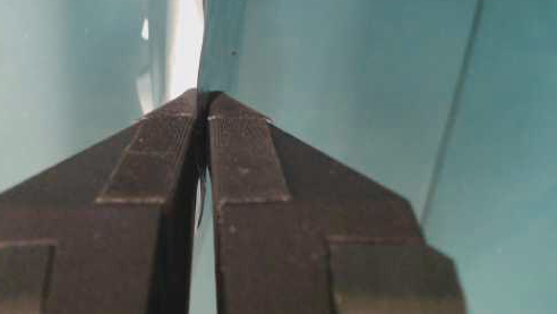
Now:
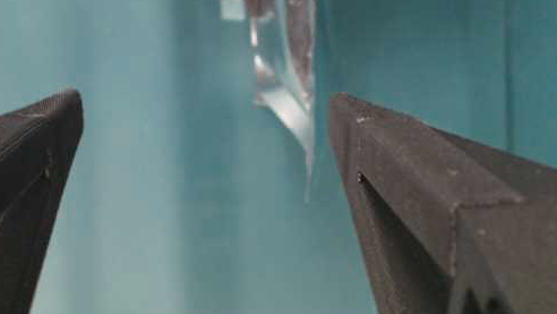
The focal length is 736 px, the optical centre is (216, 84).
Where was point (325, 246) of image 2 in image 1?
hidden
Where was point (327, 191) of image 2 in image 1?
hidden
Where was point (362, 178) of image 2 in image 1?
on the gripper
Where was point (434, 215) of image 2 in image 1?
on the gripper
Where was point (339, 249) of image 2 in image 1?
hidden
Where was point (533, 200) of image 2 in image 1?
on the gripper
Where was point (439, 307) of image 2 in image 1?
on the gripper
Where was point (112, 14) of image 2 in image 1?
out of view
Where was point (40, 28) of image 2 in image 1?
out of view
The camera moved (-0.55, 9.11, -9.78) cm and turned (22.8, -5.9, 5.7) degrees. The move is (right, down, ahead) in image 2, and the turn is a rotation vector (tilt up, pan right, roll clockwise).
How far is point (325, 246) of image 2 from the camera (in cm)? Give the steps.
Match in image 1: hidden, so can't triangulate
Depth ≈ 42.2 cm
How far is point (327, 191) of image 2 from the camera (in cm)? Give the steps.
Match in image 1: hidden, so can't triangulate
Depth ≈ 41.9 cm
